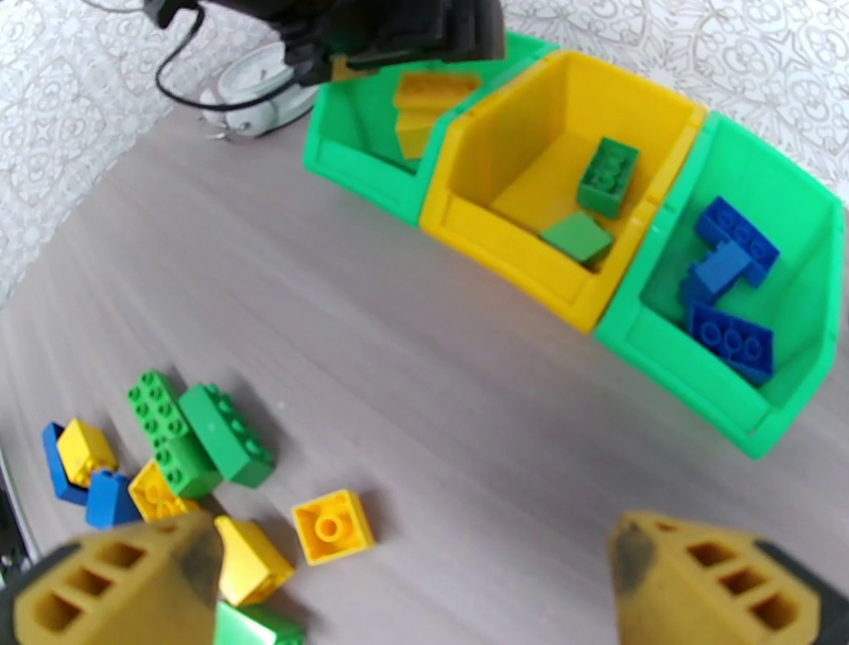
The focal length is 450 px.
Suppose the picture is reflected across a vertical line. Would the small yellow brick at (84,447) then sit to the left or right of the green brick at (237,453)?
right
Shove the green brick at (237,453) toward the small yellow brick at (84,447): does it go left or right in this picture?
left
